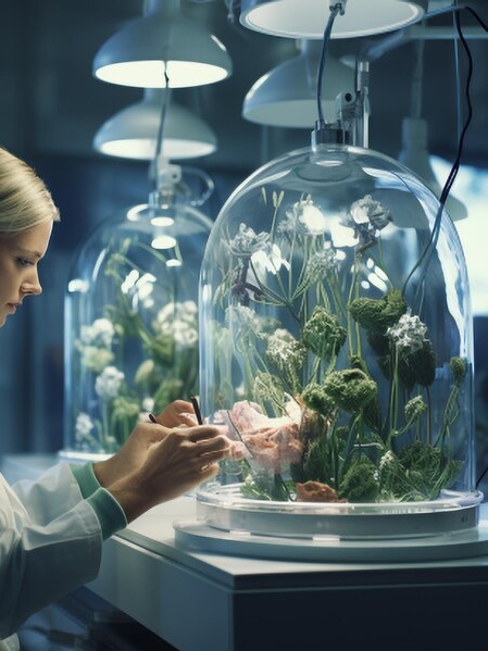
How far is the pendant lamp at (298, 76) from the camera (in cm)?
212.7
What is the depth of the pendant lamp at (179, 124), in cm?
249.6
